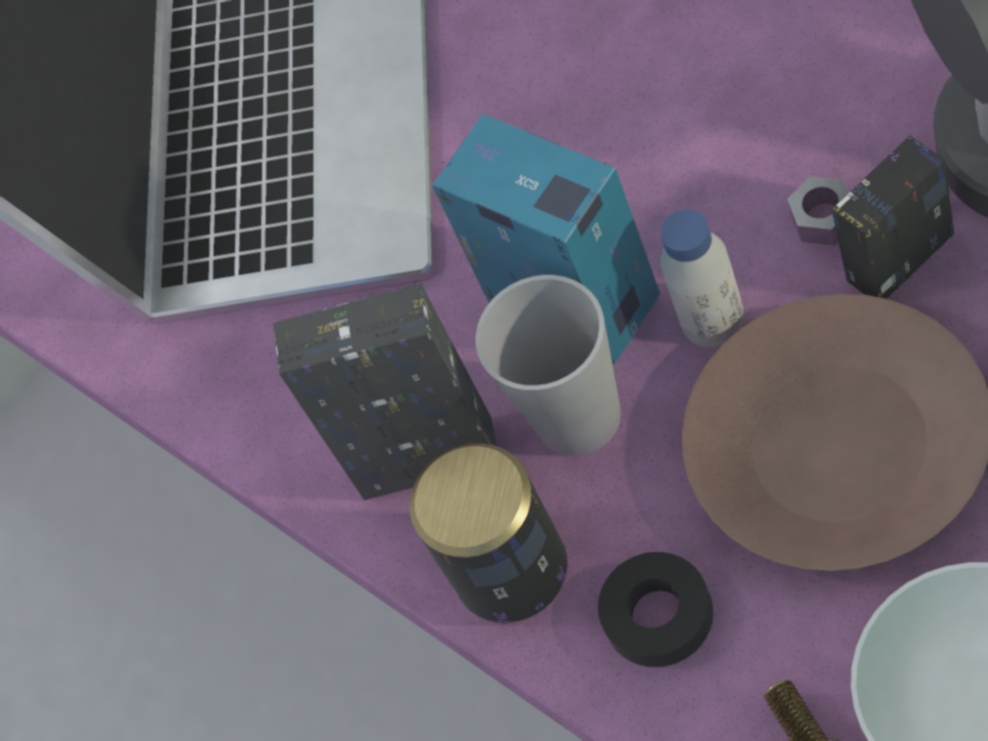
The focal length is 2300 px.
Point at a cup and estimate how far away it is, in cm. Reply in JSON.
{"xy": [546, 350], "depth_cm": 147.1}
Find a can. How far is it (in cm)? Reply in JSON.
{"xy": [489, 533], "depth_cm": 134.3}
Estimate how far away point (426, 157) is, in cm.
160.9
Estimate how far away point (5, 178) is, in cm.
149.0
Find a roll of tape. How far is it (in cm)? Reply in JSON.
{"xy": [667, 636], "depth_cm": 138.4}
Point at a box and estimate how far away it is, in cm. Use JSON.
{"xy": [382, 387], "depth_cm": 138.4}
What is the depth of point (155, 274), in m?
1.615
